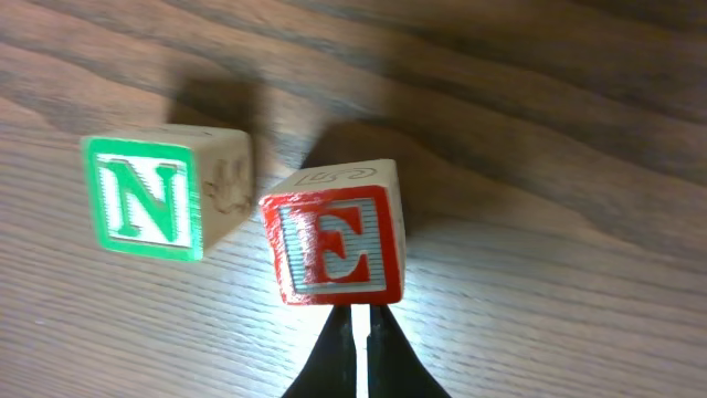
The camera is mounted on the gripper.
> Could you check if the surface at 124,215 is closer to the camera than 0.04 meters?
No
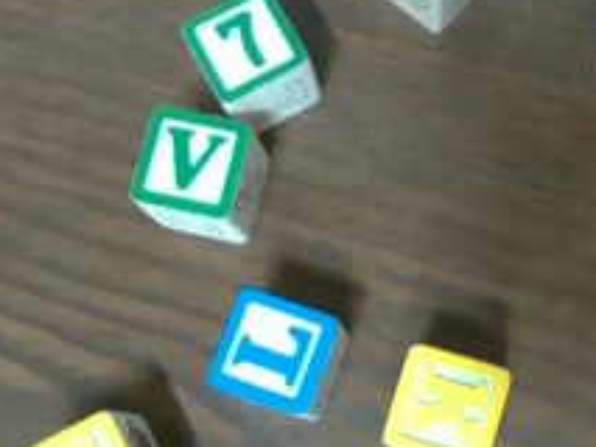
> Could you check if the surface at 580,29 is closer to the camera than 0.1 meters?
No
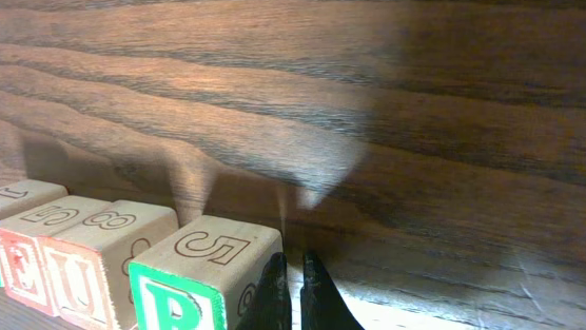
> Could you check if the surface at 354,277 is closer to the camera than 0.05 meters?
No
